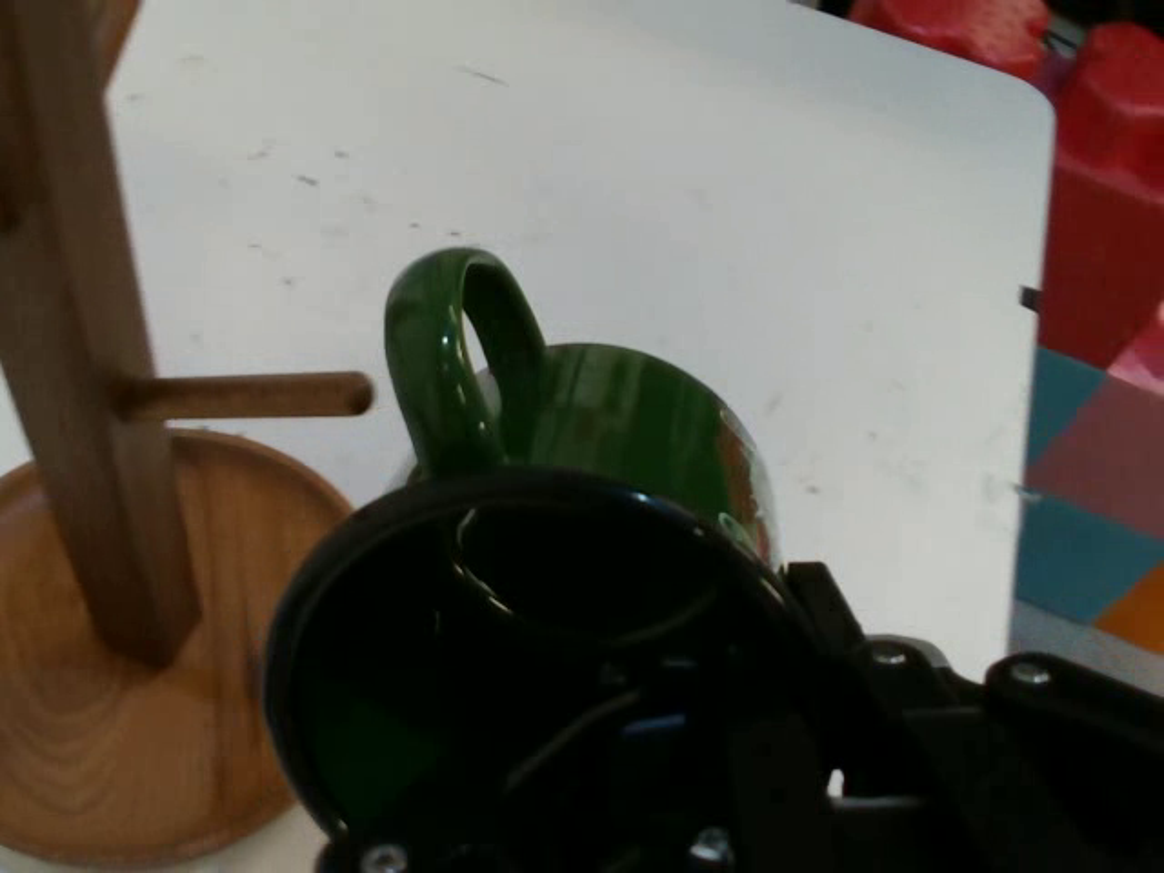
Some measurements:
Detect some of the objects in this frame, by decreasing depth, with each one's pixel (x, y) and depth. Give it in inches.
red plastic block: [1104, 257], 31.7 in
wooden mug rack: [146, 564], 11.8 in

